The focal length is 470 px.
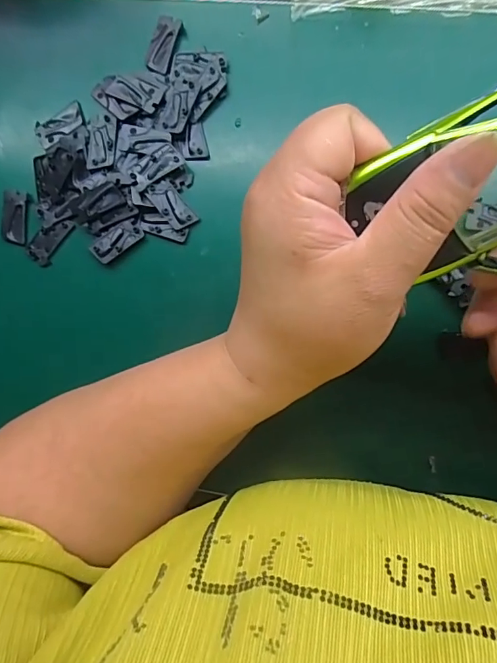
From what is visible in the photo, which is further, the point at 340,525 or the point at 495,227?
the point at 340,525

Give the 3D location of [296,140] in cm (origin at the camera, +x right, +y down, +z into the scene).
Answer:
(1.7, -6.9, 17.2)

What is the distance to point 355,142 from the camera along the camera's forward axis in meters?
0.173

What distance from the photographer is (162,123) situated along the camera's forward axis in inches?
11.42

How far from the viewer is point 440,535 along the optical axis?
0.638 ft

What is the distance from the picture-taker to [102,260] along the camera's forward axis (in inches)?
11.79

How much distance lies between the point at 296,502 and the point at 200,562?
0.049 meters

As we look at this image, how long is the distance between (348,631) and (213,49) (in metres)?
0.309

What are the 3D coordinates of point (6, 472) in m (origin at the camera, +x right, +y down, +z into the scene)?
(-0.123, 0.071, 0.240)

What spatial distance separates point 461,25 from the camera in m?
0.268

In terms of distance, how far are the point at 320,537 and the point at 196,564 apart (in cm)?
5.0

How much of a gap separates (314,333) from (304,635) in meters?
0.102

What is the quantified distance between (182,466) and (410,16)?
281mm

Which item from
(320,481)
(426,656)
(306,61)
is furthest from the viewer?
(306,61)

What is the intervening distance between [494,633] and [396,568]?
0.117 feet

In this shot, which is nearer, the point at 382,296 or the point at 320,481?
the point at 382,296

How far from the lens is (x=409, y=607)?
6.79 inches

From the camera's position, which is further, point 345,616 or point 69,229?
point 69,229

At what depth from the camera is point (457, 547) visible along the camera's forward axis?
0.191 m

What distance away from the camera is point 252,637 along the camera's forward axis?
15.2 cm

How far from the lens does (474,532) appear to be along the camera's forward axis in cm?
19.7

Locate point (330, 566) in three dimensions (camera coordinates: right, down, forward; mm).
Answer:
(31, 89, 179)

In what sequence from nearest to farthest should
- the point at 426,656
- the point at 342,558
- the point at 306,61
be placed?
the point at 426,656
the point at 342,558
the point at 306,61
